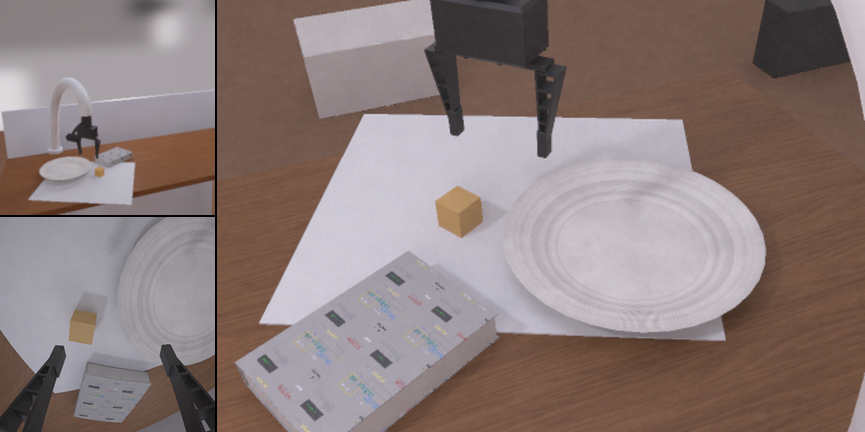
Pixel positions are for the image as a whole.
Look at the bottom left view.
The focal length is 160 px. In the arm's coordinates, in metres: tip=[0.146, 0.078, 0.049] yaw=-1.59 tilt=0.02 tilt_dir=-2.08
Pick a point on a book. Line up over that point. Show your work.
Book: at (109, 392)
Going straight down, the gripper lands at: (111, 306)
Offset right in the image ~ -0.005 m
Offset up in the image ~ -0.165 m
Image right, in the arm's axes = (cos(yaw), sin(yaw)) = (cos(-1.59), sin(-1.59)) = (-0.019, -1.000)
Image up, in the arm's axes = (-sin(yaw), cos(yaw)) = (1.000, -0.019)
Move = offset right * image right + offset up * image up = -0.005 * (-0.019, -1.000) + (-0.165) * (1.000, -0.019) = (-0.165, 0.008) m
Goal = tip + move = (0.146, 0.078) + (-0.165, 0.008) = (-0.019, 0.086) m
Distance to move = sqrt((-0.165)**2 + 0.008**2) = 0.165 m
Lined up before the move (within 0.02 m)? 0.165 >= 0.02, so no
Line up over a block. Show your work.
Block: at (82, 327)
Going straight down, the gripper lands at: (111, 306)
Offset right in the image ~ -0.038 m
Offset up in the image ~ -0.014 m
Image right, in the arm's axes = (cos(yaw), sin(yaw)) = (cos(-1.59), sin(-1.59)) = (-0.019, -1.000)
Image up, in the arm's axes = (-sin(yaw), cos(yaw)) = (1.000, -0.019)
Move = offset right * image right + offset up * image up = -0.038 * (-0.019, -1.000) + (-0.014) * (1.000, -0.019) = (-0.013, 0.038) m
Goal = tip + move = (0.146, 0.078) + (-0.013, 0.038) = (0.133, 0.116) m
Distance to move = sqrt((-0.013)**2 + 0.038**2) = 0.040 m
Lined up before the move (within 0.02 m)? 0.040 >= 0.02, so no
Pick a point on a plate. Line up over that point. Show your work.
Plate: at (187, 286)
Going straight down, the gripper lands at: (111, 306)
Offset right in the image ~ 0.114 m
Offset up in the image ~ 0.032 m
Image right, in the arm's axes = (cos(yaw), sin(yaw)) = (cos(-1.59), sin(-1.59)) = (-0.019, -1.000)
Image up, in the arm's axes = (-sin(yaw), cos(yaw)) = (1.000, -0.019)
Move = offset right * image right + offset up * image up = 0.114 * (-0.019, -1.000) + 0.032 * (1.000, -0.019) = (0.030, -0.115) m
Goal = tip + move = (0.146, 0.078) + (0.030, -0.115) = (0.176, -0.037) m
Distance to move = sqrt(0.030**2 + (-0.115)**2) = 0.119 m
Lined up before the move (within 0.02 m)? 0.119 >= 0.02, so no
